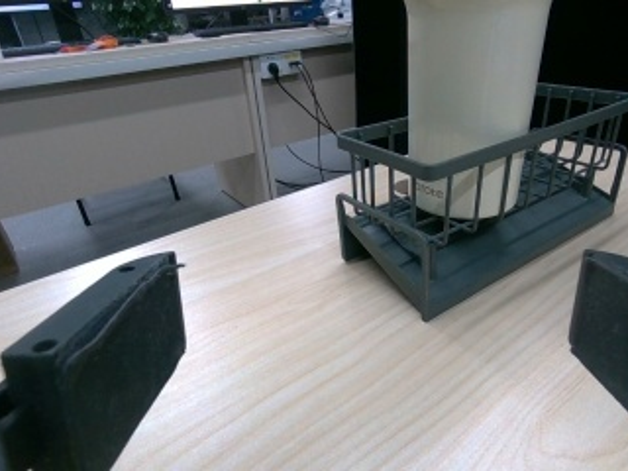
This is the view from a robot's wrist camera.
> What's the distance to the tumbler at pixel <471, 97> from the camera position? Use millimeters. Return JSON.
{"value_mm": 244}
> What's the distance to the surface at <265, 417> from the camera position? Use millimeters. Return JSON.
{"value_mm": 220}
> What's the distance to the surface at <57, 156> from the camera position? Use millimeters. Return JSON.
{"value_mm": 1343}
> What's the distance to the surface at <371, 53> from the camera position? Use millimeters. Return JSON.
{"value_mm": 1439}
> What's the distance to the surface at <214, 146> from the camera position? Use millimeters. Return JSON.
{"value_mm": 1586}
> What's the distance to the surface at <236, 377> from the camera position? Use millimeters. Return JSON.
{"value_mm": 246}
